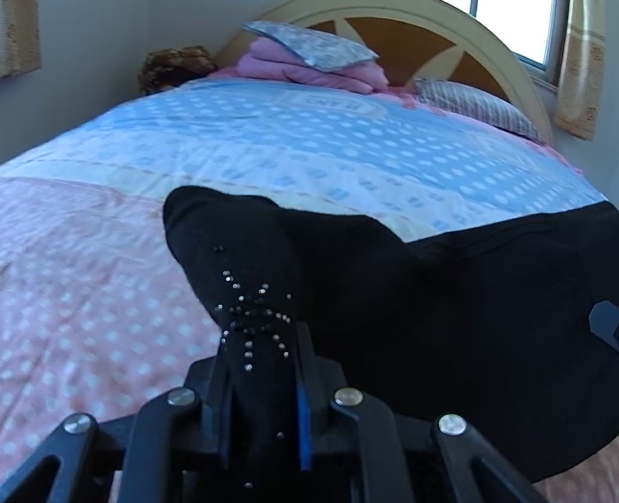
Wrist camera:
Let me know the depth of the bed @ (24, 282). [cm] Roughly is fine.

22 cm

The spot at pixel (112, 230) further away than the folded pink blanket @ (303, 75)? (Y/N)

N

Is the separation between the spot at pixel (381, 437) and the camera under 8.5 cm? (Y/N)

Y

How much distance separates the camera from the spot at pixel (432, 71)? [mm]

1468 mm

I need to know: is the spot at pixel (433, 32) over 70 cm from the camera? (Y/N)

Y

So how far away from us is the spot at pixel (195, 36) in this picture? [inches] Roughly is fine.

61 in

